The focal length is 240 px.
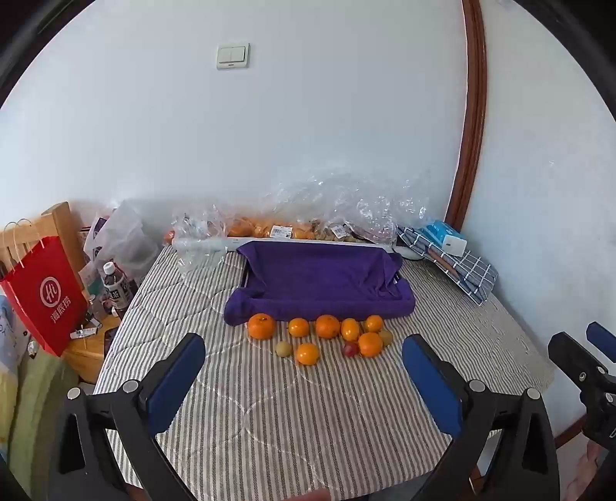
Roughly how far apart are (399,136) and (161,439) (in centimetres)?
88.0

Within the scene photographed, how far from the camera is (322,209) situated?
65.8 cm

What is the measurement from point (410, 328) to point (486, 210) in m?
0.567

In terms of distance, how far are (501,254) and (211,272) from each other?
0.842 meters

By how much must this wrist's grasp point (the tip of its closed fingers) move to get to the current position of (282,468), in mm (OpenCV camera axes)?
(-25, 194, 67)

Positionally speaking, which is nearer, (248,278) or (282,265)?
(248,278)

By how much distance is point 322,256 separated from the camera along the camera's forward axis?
565 millimetres

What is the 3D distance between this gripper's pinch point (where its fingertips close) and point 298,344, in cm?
24.6

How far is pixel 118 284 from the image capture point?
0.426 metres

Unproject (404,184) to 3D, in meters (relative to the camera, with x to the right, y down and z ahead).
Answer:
(0.259, -0.215, 0.546)

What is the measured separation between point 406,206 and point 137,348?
0.641 metres

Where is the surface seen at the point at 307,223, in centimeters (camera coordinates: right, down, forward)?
(0.9, -12.3, 65.3)

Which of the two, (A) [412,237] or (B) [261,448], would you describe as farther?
(A) [412,237]

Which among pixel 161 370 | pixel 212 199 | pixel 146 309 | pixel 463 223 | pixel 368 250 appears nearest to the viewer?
pixel 161 370

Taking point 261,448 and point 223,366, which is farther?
point 223,366

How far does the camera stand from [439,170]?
26.76 inches

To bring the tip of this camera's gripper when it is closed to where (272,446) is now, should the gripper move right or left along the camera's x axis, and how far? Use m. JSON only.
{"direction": "left", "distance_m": 0.038}

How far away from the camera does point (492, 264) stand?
0.603 m

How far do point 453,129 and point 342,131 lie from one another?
1.387 ft

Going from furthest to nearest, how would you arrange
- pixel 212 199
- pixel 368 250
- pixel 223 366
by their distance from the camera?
pixel 212 199 → pixel 368 250 → pixel 223 366

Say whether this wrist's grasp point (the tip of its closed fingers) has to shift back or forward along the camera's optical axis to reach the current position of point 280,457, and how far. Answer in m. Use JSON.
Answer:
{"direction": "forward", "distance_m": 0.078}

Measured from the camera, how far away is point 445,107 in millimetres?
555

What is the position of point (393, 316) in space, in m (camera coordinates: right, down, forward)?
(0.167, 0.092, 0.417)

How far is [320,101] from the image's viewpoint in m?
0.533

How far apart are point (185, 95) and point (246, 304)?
58.7 cm

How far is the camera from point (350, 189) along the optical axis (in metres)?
0.644

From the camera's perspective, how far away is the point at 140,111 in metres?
0.450
